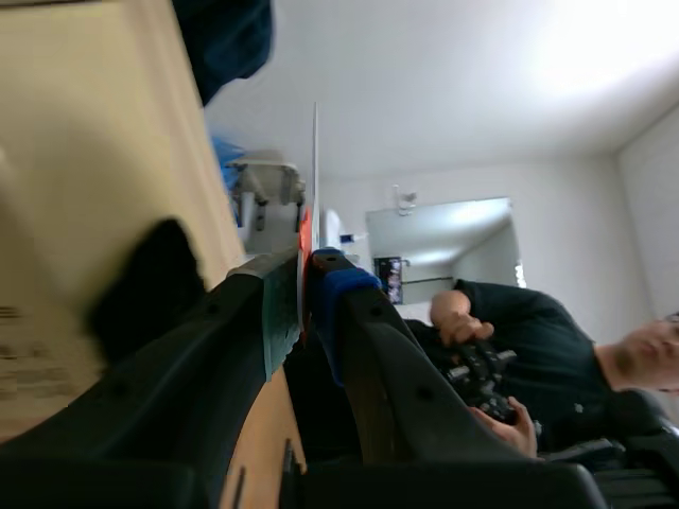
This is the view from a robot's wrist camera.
Q: distance between point 639,196 and point 598,148, in cm? Answer in JSON.
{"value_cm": 34}

How far back from the lens is point 598,148, in cm? Answer in JSON.
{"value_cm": 231}

Give the depth of point 572,95 relative to the camera. Give it in cm. Answer in JSON.
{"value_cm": 178}

From where this photo was taken, how far away is point 639,196, in cm? Answer in JSON.
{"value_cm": 228}

Compute the depth of point 251,155 in camera coordinates. Give it in cm. Answer in JSON.
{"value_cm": 215}

What's the depth to point 510,193, in cm? Answer in JSON.
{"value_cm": 248}

